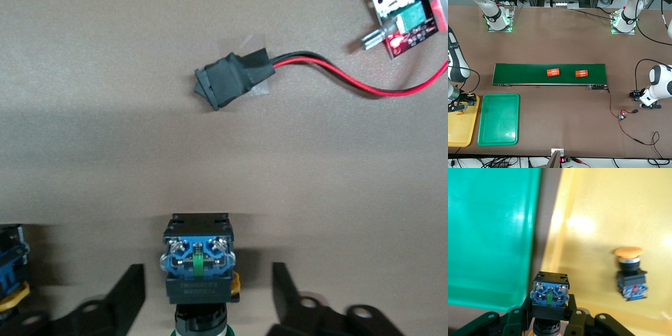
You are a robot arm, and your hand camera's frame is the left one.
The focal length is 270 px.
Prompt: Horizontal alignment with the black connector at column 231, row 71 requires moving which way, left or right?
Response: Right.

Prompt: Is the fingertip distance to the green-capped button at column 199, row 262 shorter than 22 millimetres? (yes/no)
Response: No.

